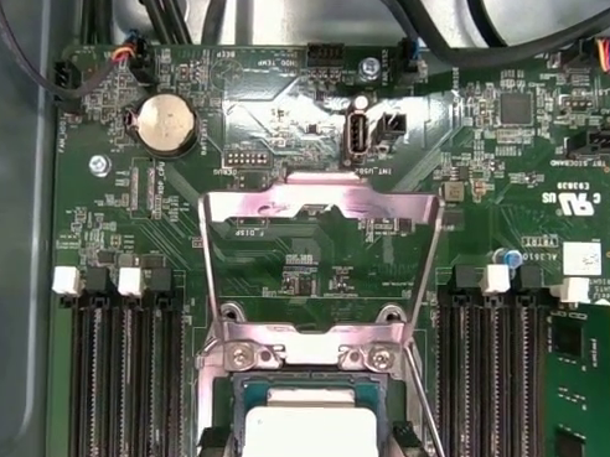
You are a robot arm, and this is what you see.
Quick one: depth of the green motherboard? (Unit: centimetres) Digits only.
=> 17.1
Confirm or deny: the round coin battery is wider than 5 centimeters.
=> nope
What is the depth value of the round coin battery? (Unit: centimetres) Digits only.
=> 16.7
